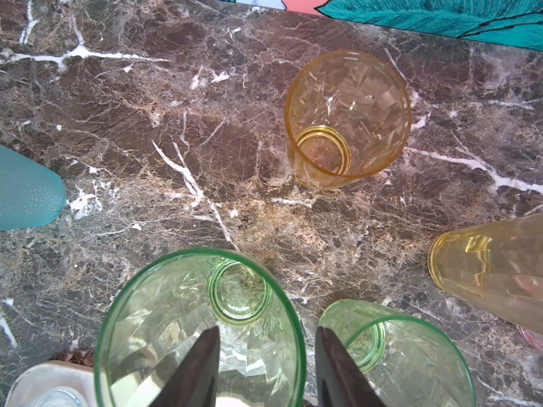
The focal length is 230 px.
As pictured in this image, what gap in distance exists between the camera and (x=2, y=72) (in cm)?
25.0

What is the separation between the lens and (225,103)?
0.25m

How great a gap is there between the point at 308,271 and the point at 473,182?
0.633ft

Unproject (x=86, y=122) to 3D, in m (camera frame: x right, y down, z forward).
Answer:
(-0.202, -0.082, 0.245)

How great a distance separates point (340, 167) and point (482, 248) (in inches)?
4.97

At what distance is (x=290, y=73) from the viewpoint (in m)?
0.26

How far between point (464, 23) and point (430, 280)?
0.26m

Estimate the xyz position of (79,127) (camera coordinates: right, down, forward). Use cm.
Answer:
(-21.0, -7.7, 24.4)

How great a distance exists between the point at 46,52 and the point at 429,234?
0.46m

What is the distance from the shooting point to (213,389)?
0.272ft

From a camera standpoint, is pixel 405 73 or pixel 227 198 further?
pixel 405 73

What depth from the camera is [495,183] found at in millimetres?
244

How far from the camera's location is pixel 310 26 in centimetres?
26.5

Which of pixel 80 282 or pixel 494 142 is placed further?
pixel 494 142

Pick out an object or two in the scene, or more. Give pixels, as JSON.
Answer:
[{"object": "green tumbler", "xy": [153, 317]}]

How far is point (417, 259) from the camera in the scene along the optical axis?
232 millimetres

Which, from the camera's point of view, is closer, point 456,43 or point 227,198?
point 227,198

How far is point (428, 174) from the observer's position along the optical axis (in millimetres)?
244
